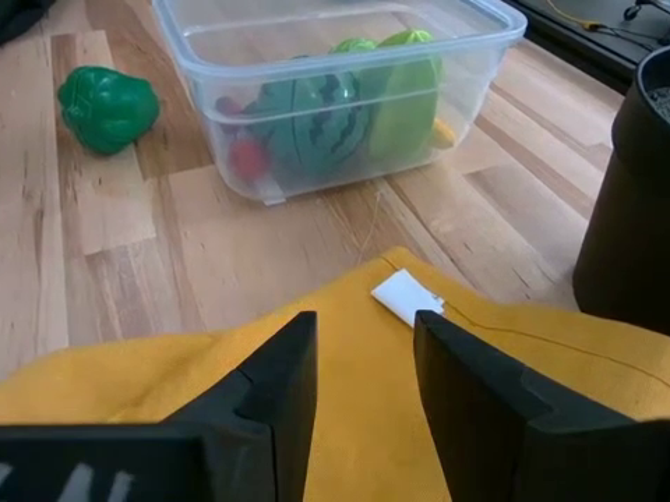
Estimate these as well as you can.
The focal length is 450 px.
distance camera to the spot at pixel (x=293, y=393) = 7.2 cm
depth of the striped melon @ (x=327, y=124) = 22.3 cm
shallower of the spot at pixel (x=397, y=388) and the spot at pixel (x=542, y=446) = the spot at pixel (x=542, y=446)
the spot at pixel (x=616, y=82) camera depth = 37.6 cm
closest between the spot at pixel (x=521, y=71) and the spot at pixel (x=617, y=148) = the spot at pixel (x=617, y=148)
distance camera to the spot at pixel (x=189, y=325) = 19.5 cm
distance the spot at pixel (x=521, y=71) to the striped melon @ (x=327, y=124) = 25.1 cm
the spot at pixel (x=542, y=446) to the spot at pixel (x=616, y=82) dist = 41.3 cm
